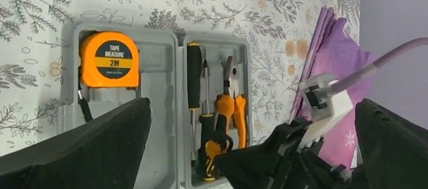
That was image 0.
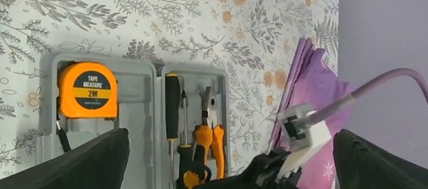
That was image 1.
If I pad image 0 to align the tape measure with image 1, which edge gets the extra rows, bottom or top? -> Top.
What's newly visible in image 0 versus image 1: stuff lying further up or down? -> Down.
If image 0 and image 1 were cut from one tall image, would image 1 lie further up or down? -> Up.
